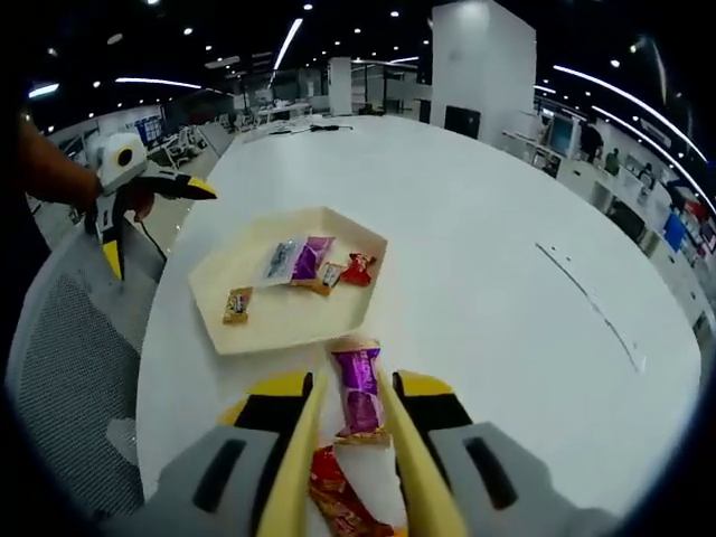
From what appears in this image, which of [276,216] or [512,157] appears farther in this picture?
[512,157]

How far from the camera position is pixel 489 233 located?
1.061ft

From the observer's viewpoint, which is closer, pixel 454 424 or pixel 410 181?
pixel 454 424

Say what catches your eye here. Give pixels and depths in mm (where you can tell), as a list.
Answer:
- purple-wrapped snack [360, 391]: 150 mm
- red-wrapped snack [335, 497]
- cream hexagonal tray [294, 317]: 214 mm
- large white table [482, 257]: 279 mm
- grey mesh chair [66, 346]

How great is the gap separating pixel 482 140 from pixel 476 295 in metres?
2.787

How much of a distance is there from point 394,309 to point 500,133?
2.940 meters

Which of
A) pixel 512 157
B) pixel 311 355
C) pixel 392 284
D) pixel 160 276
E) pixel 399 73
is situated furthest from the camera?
pixel 399 73

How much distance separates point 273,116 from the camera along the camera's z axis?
170.00 inches

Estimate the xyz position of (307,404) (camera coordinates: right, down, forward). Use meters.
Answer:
(-0.017, 0.049, 0.075)

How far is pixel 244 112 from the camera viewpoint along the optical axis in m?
4.457

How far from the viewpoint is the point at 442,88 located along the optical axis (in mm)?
2248

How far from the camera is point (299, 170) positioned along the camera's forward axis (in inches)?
20.92

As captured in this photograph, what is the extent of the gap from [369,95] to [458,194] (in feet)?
20.336

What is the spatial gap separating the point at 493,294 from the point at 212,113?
6755mm

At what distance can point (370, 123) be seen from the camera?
3.731 ft

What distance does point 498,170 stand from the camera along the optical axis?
1.898ft

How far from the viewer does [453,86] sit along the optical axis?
6.836 feet

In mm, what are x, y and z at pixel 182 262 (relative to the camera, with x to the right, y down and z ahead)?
(-258, -13, 286)
